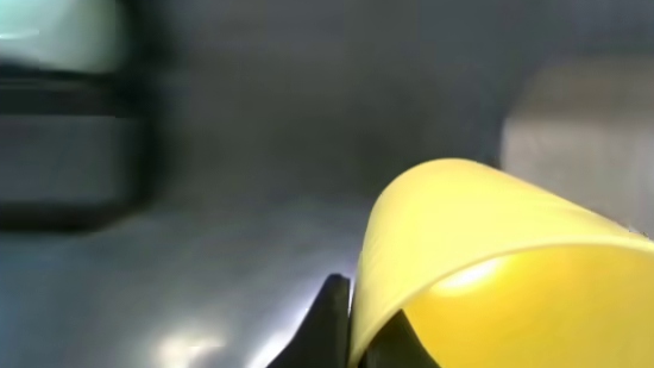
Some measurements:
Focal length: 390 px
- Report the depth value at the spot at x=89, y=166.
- 27.3 centimeters.
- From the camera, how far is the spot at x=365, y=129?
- 29.5 centimeters.
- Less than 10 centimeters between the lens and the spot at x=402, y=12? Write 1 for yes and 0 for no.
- 0
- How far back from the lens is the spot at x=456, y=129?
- 30.1 centimeters.
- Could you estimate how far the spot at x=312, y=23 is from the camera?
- 30.3 centimeters.
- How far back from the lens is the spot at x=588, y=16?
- 32.7 centimeters.
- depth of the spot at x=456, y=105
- 30.4 centimeters.
